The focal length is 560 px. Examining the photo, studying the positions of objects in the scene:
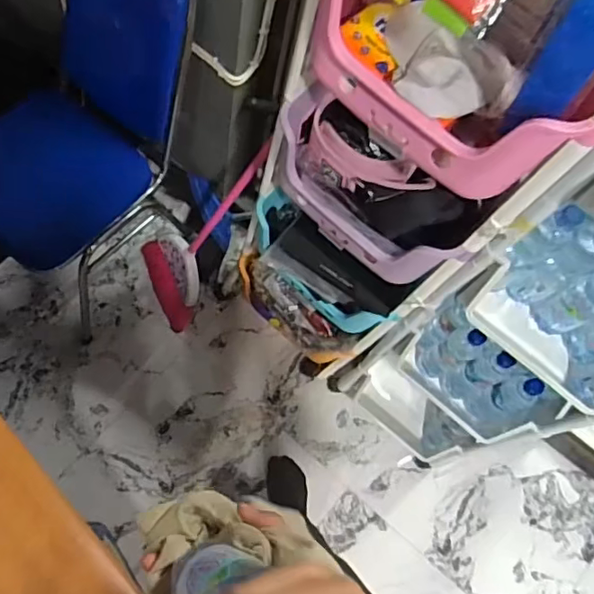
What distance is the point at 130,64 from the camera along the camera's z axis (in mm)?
1496

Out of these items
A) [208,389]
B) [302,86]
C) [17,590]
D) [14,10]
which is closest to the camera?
[17,590]

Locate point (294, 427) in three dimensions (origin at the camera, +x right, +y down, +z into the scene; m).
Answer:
(-0.019, 0.404, 1.701)

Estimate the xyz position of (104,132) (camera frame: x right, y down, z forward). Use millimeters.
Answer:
(-601, -501, 1677)

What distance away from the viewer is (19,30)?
2.186m

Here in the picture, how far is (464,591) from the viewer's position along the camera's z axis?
1627 mm

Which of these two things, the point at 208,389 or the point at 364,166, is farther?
the point at 208,389

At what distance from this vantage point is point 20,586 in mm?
681

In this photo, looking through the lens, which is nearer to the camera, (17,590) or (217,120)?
(17,590)

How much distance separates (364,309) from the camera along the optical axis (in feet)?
4.136

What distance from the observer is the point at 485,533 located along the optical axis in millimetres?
1716

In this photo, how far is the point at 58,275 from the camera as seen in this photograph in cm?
170.2

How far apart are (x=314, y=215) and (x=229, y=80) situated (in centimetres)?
46.0

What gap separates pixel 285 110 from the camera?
3.177ft

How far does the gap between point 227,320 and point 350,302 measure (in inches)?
24.87

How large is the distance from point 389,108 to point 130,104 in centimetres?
104.6

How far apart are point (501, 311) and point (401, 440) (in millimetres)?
661

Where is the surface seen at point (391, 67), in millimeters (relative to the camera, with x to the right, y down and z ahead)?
(115, -296, 780)

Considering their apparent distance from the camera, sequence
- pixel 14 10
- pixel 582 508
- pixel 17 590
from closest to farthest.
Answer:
1. pixel 17 590
2. pixel 582 508
3. pixel 14 10

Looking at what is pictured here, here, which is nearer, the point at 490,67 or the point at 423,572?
the point at 490,67

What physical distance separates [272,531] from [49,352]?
1460mm

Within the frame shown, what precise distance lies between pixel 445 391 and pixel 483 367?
0.532ft

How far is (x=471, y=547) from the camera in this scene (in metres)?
1.696
